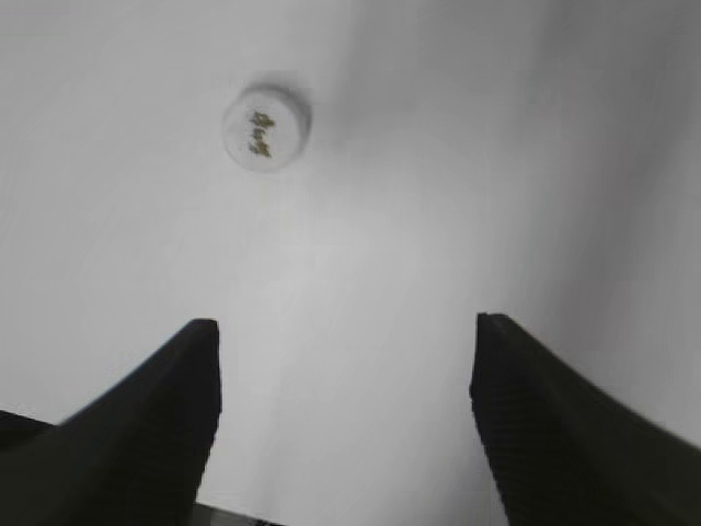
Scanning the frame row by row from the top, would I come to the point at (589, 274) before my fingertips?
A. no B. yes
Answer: B. yes
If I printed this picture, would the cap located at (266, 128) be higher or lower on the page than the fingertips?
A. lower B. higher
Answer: B. higher
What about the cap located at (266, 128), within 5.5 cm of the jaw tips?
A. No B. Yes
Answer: A. No
